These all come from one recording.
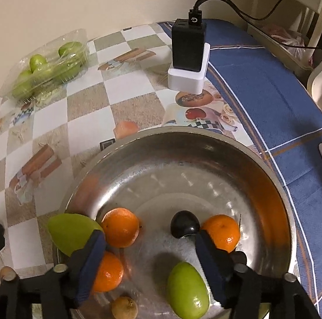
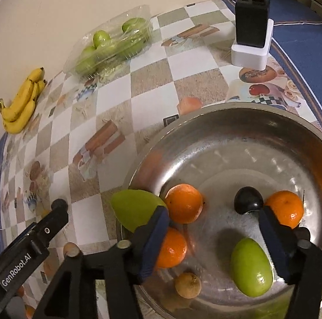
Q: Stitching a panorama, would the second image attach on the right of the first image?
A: no
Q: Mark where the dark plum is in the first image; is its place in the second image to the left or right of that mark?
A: right
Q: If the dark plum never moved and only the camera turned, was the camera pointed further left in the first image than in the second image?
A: no
